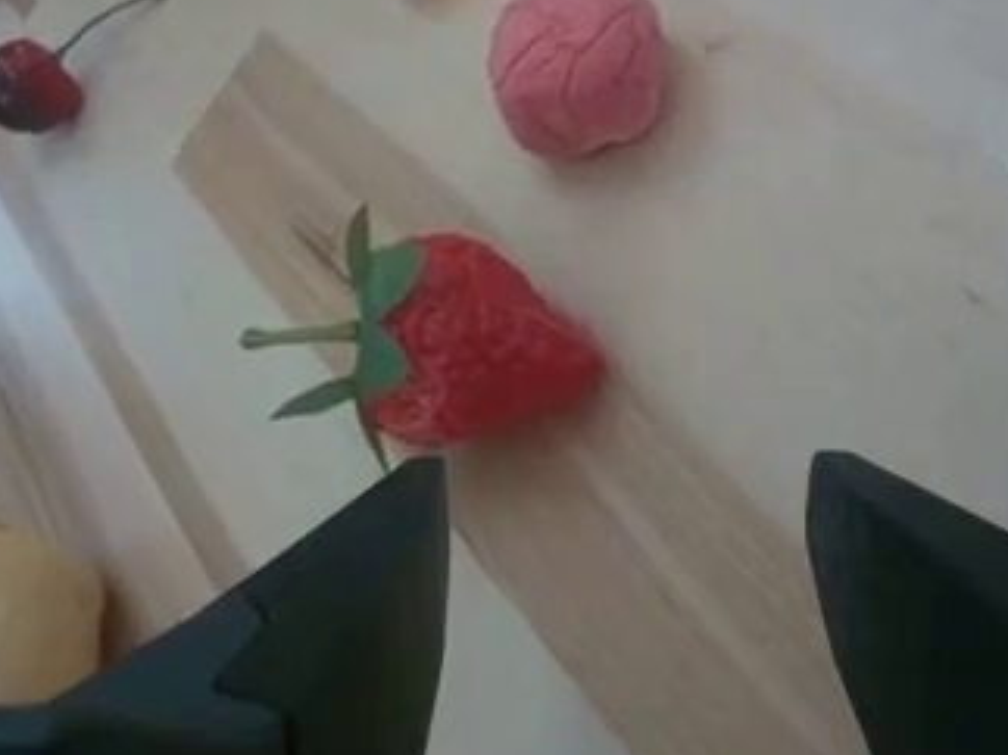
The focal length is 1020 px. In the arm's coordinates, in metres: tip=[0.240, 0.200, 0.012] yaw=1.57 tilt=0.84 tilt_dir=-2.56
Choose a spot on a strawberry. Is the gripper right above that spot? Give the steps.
Strawberry: pixel (466, 344)
Spot straight below the gripper: (741, 521)
Offset right in the picture ≈ -0.030 m
Offset up in the picture ≈ 0.024 m
Picture right, in the arm's axes = (cos(yaw), sin(yaw)) = (cos(1.57), sin(1.57)) = (0.001, 1.000)
Picture up, in the arm's axes = (-sin(yaw), cos(yaw)) = (-1.000, 0.001)
Move = offset right * picture right + offset up * picture up = -0.030 * (0.001, 1.000) + 0.024 * (-1.000, 0.001) = (-0.024, -0.030) m
New position = tip + move = (0.240, 0.200) + (-0.024, -0.030) = (0.216, 0.170) m
Length of the move = sqrt((-0.024)^2 + (-0.030)^2) = 0.038 m
Lined up (within 0.02 m)? 0.038 >= 0.02, so no
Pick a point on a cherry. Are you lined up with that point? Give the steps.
Cherry: pixel (32, 79)
Spot straight below the gripper: (741, 521)
Offset right in the picture ≈ -0.171 m
Offset up in the picture ≈ 0.115 m
Picture right, in the arm's axes = (cos(yaw), sin(yaw)) = (cos(1.57), sin(1.57)) = (0.001, 1.000)
Picture up, in the arm's axes = (-sin(yaw), cos(yaw)) = (-1.000, 0.001)
Move = offset right * picture right + offset up * picture up = -0.171 * (0.001, 1.000) + 0.115 * (-1.000, 0.001) = (-0.115, -0.171) m
New position = tip + move = (0.240, 0.200) + (-0.115, -0.171) = (0.125, 0.029) m
Length of the move = sqrt((-0.115)^2 + (-0.171)^2) = 0.206 m
Lined up (within 0.02 m)? 0.206 >= 0.02, so no
